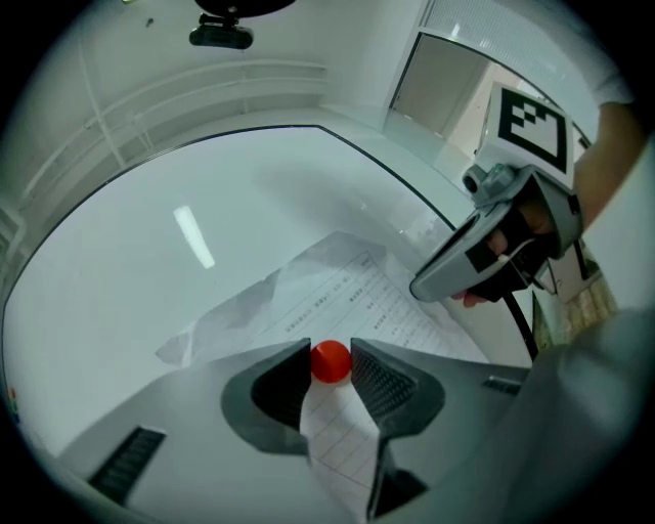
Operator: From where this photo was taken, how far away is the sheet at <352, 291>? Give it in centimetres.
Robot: 13.8 cm.
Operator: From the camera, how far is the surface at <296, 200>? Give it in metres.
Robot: 0.179 m.
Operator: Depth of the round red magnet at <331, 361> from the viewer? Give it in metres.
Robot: 0.109 m.
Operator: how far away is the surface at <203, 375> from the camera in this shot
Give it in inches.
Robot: 3.1 in.
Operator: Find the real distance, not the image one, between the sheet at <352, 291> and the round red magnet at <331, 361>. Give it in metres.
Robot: 0.063 m.
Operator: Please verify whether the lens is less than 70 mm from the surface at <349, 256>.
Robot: No.
